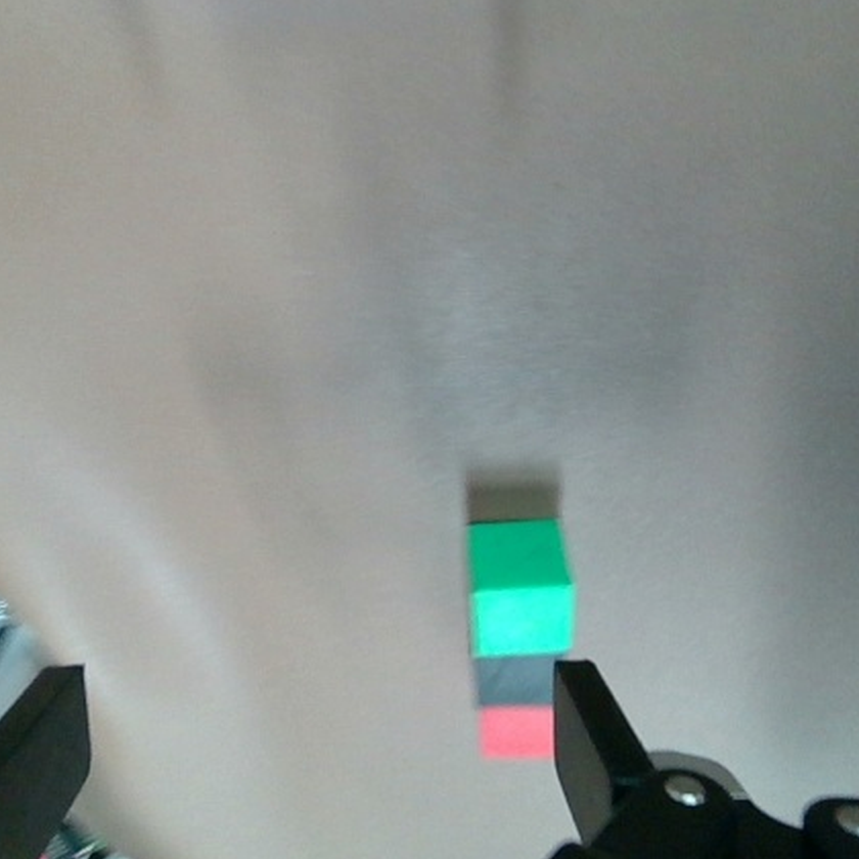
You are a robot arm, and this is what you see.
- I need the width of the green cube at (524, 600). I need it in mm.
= 36
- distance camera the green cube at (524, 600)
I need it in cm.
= 28.1
